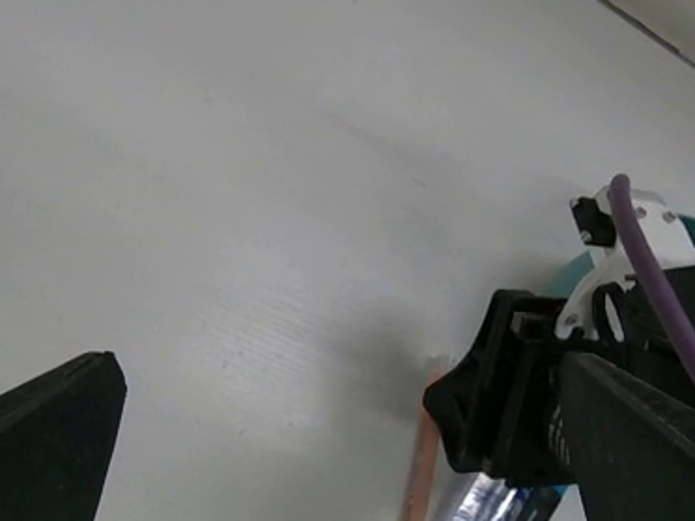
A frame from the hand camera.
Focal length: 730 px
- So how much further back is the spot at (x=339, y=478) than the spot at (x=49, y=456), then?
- Around 29.9 centimetres, I think.
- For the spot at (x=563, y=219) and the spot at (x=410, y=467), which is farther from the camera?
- The spot at (x=563, y=219) is further away.
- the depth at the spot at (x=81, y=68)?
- Somewhere near 43.8 centimetres.
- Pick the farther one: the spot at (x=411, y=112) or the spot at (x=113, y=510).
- The more distant is the spot at (x=411, y=112).
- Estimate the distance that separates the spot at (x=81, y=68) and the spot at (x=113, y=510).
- Roughly 25.3 centimetres in a straight line.
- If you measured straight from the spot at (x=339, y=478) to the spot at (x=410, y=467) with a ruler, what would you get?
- 4.6 centimetres
